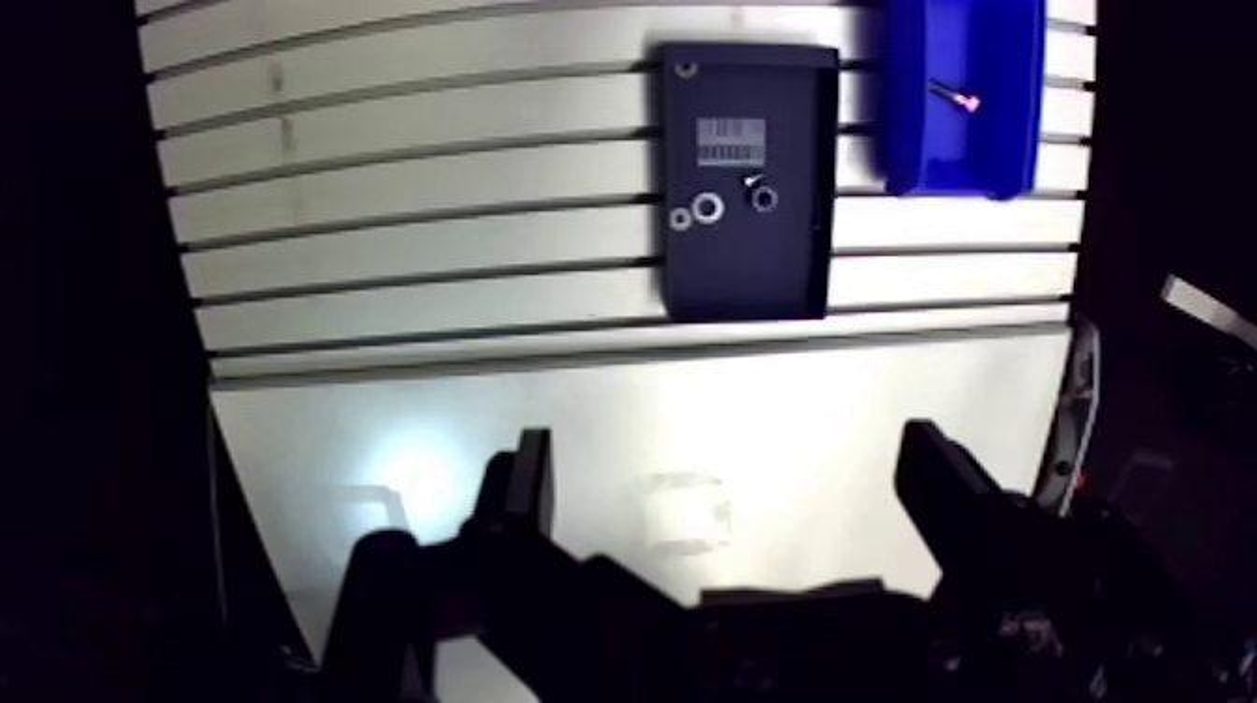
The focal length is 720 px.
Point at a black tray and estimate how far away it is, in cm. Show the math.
Location: (749, 277)
Opposite edges: (655, 182), (835, 182)
Size in pixels = 835 - 655 = 180 px
True size ≈ 13.5 cm
Distance = focal length · true size / size in pixels = 720 · 13.5 / 180 = 54.0 cm
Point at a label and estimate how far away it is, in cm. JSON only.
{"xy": [734, 137], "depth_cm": 50.3}
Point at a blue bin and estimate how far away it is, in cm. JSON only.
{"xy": [971, 165], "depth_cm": 50.9}
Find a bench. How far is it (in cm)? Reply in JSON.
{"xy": [412, 225], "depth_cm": 53.3}
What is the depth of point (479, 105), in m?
0.496
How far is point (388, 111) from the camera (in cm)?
49.4
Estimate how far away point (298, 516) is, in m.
0.634
